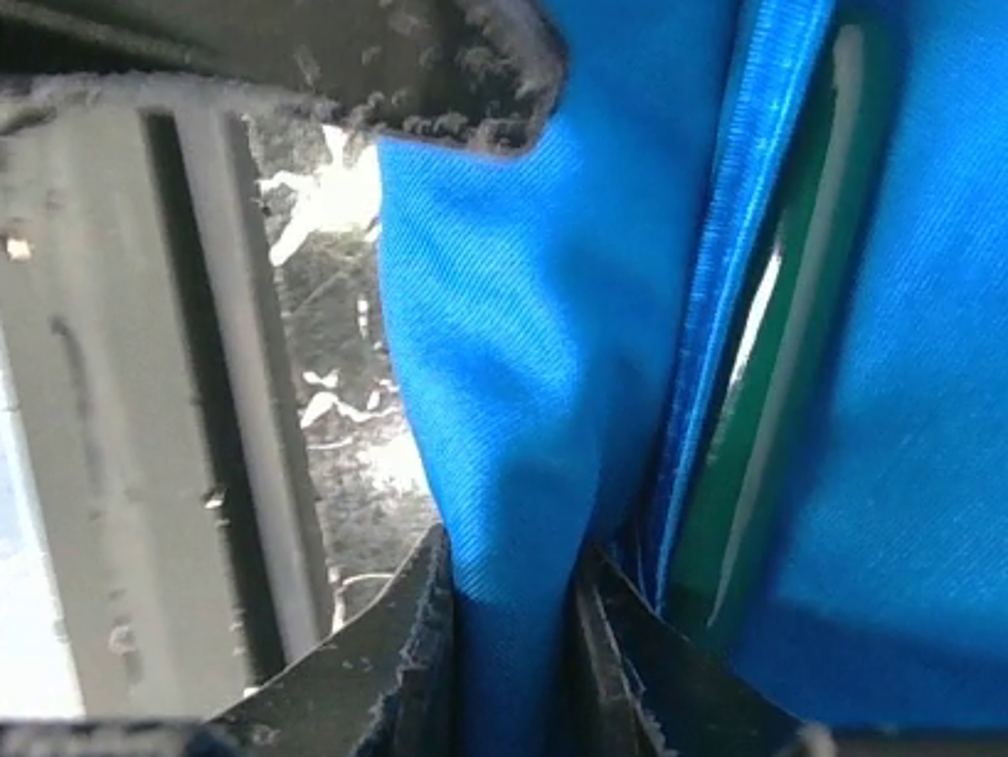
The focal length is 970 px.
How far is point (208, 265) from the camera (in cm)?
21.9
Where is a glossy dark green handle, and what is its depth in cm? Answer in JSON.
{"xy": [802, 260], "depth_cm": 11.0}
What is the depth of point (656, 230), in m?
0.11
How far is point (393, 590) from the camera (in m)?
0.12
